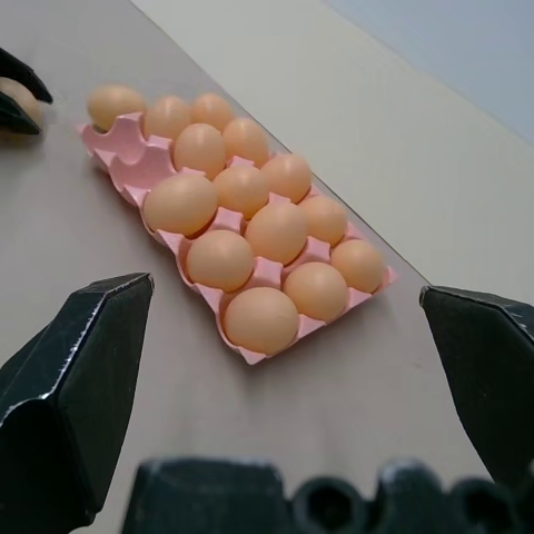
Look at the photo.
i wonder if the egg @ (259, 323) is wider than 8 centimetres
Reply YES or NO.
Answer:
NO
